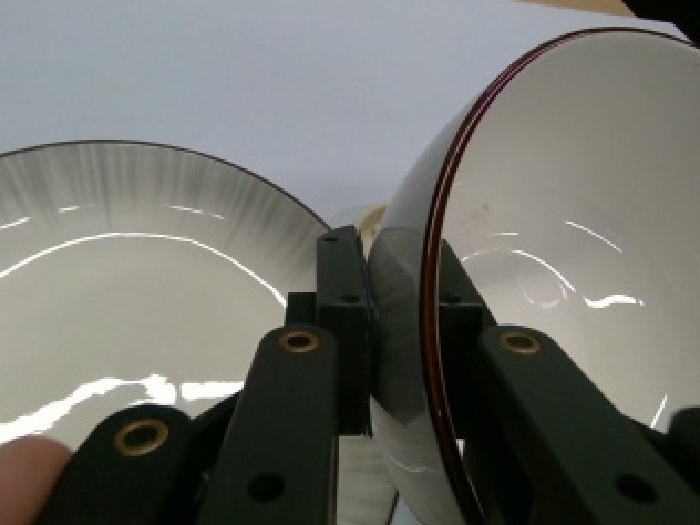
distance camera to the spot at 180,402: 0.17 meters
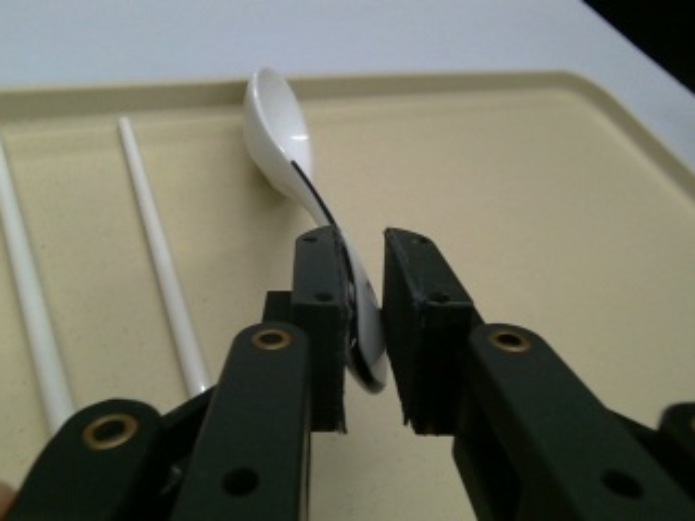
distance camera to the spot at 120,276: 0.13 meters
